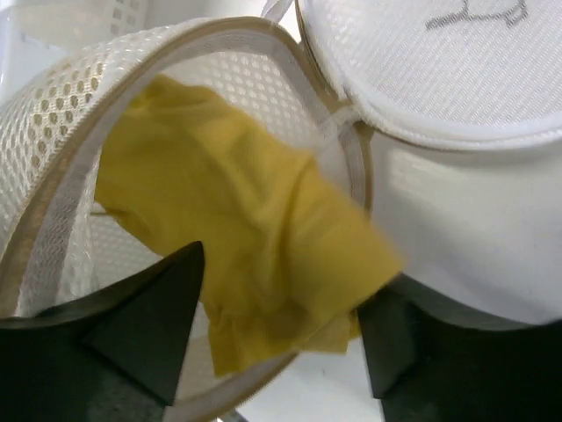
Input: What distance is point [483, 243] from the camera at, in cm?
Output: Around 16.4 centimetres.
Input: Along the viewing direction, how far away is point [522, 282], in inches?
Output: Around 6.2 inches.
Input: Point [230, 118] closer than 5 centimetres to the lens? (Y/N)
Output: N.
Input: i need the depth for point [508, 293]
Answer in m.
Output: Around 0.160 metres.
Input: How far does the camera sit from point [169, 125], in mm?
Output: Around 128 millimetres.
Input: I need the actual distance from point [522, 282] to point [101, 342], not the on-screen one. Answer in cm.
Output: Around 17.1 centimetres.
